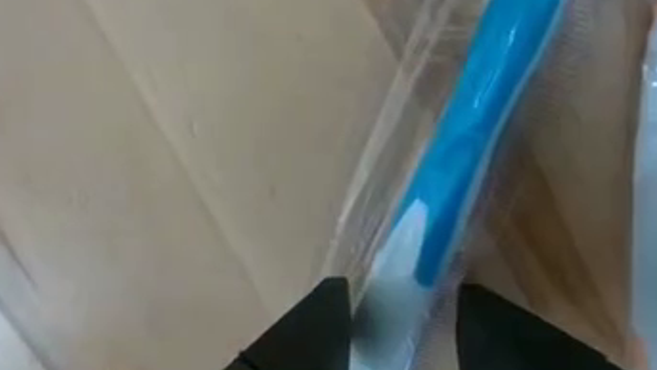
What is the Euclidean distance between the point at 253,54 and the blue-handled toothbrush at 466,175, in centimeters?
Answer: 4.1 centimeters
Tell me if the point at 303,165 is nearer to the camera than 30 centimeters. Answer yes or no.
Answer: Yes
Could you work out the distance between the point at 339,46 and the point at 303,165, in centimeters?
Answer: 2.1 centimeters
